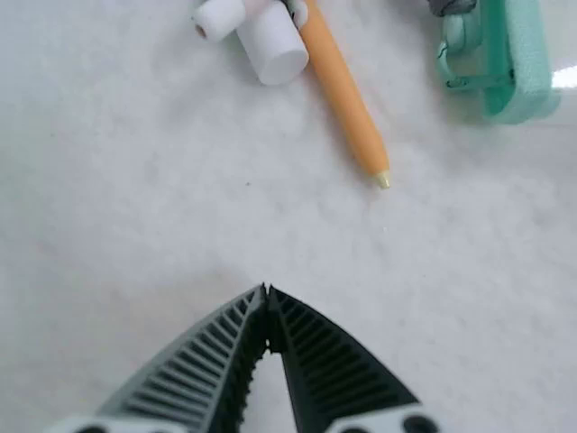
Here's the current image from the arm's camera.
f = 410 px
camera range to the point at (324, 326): 105 mm
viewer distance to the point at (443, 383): 136 mm
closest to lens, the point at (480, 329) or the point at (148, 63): the point at (480, 329)
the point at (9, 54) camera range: 163 mm
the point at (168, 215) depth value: 149 mm
